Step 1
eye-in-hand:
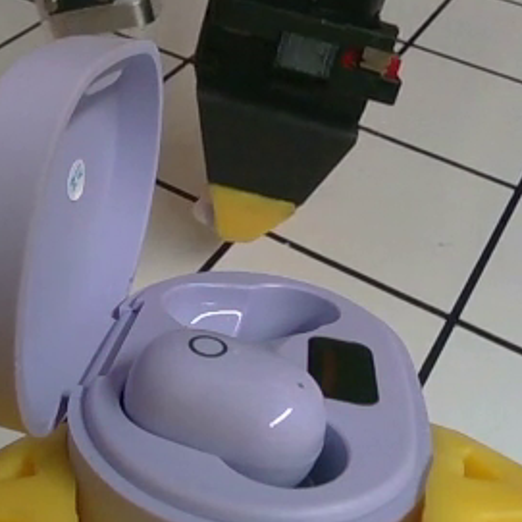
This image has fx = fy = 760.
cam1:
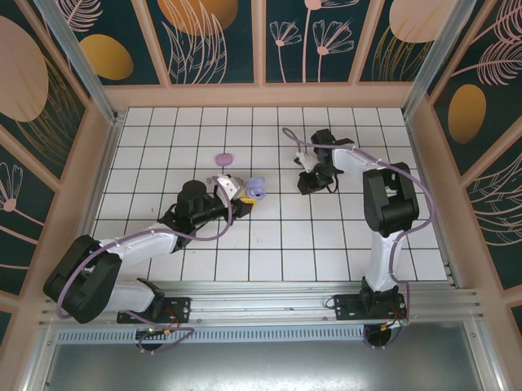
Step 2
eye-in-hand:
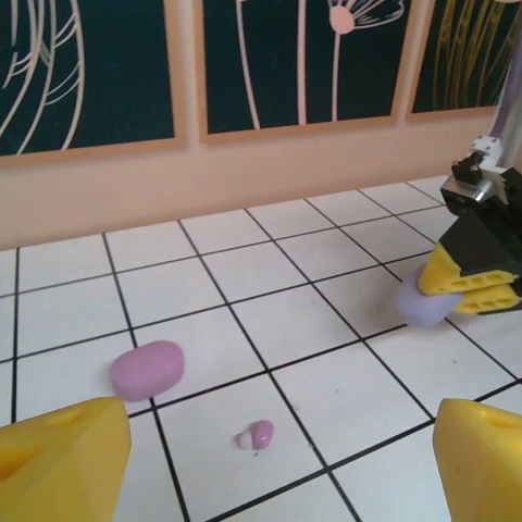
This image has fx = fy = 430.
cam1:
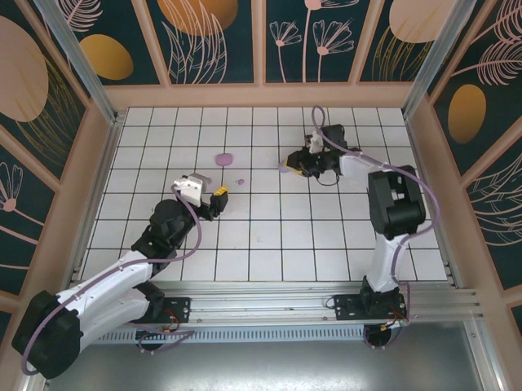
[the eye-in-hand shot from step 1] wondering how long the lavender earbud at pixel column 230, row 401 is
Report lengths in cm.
2.1 cm
